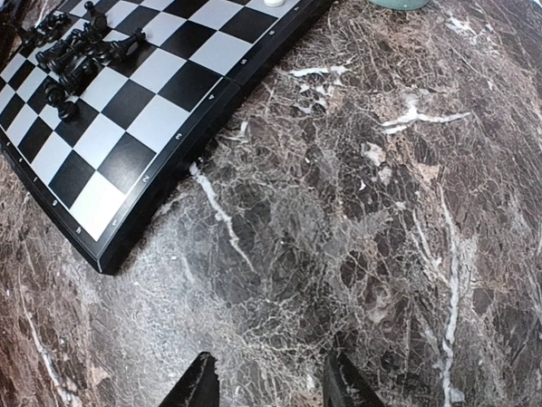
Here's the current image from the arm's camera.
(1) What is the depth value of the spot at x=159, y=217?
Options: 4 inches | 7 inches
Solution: 7 inches
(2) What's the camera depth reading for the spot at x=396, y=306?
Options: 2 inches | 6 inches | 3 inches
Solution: 6 inches
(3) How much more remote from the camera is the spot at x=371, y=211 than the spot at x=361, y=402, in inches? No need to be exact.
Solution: 4 inches
